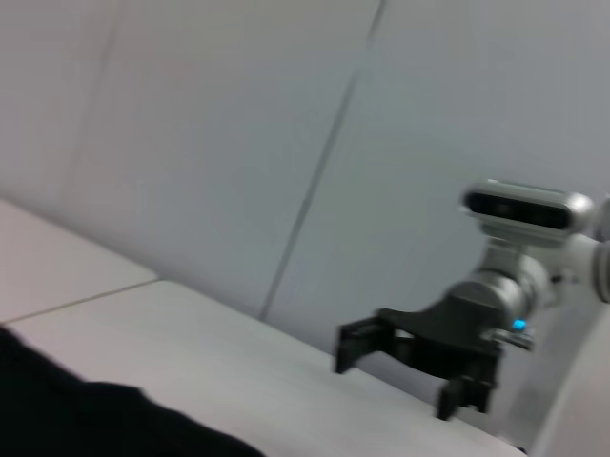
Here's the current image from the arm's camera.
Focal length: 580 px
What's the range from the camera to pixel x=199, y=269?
Around 91.7 cm.
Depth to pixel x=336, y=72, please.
Around 83.9 cm.
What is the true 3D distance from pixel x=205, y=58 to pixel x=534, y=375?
About 66.1 cm.
